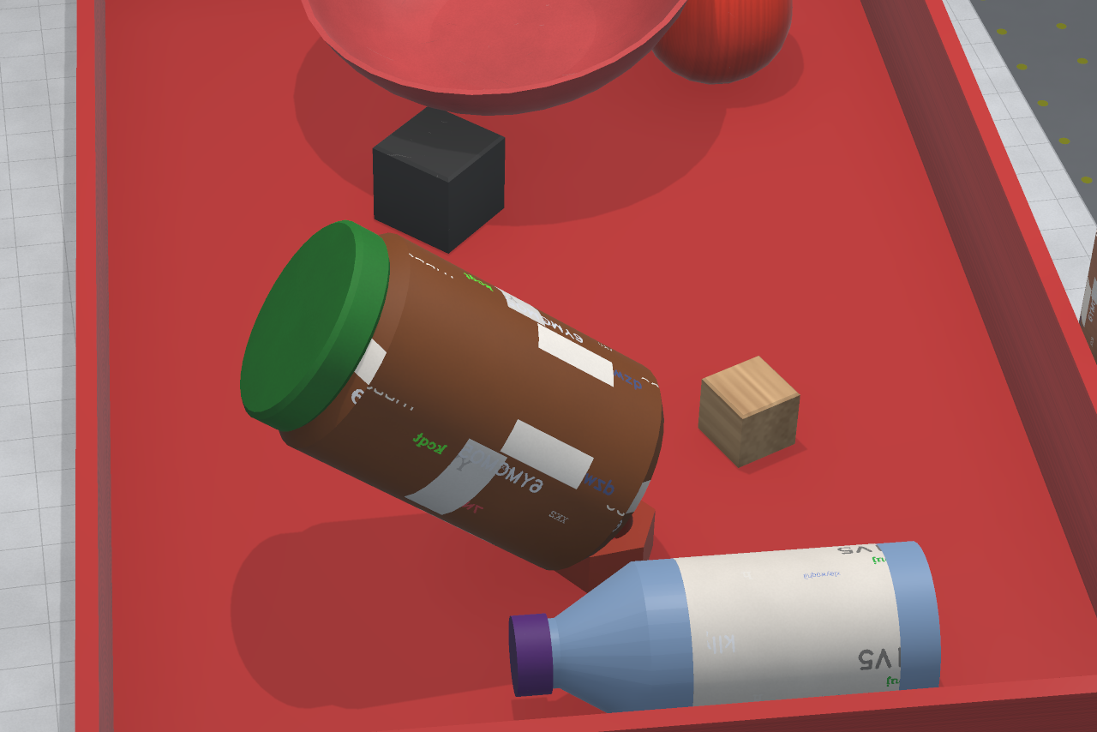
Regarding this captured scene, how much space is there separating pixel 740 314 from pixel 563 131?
0.157 m

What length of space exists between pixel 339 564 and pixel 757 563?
18.1 centimetres

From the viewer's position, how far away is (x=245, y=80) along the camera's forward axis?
4.481 feet

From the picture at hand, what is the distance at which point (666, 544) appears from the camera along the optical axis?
44.29 inches

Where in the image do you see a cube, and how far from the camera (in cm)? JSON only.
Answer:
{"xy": [439, 178], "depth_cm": 123.9}

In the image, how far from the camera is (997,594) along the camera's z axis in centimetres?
110.8

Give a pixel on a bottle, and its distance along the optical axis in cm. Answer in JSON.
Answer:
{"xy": [739, 630], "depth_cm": 101.0}

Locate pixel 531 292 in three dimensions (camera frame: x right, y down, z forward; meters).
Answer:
(-0.007, -0.033, 1.245)

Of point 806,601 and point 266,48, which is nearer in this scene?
point 806,601

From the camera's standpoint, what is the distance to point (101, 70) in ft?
4.317

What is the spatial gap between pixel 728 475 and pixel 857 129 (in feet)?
0.849

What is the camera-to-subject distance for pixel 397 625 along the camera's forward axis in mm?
1087

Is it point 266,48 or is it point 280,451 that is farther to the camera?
point 266,48

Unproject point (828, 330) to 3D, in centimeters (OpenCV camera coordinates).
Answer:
(12.3, -1.6, 123.0)

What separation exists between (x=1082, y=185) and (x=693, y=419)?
1226mm

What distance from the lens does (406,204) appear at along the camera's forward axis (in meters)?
1.262

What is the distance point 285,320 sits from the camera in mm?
1030

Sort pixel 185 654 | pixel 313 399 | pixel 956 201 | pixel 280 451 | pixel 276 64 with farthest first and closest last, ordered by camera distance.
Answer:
1. pixel 276 64
2. pixel 956 201
3. pixel 280 451
4. pixel 185 654
5. pixel 313 399

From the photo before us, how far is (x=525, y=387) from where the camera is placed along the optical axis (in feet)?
3.341
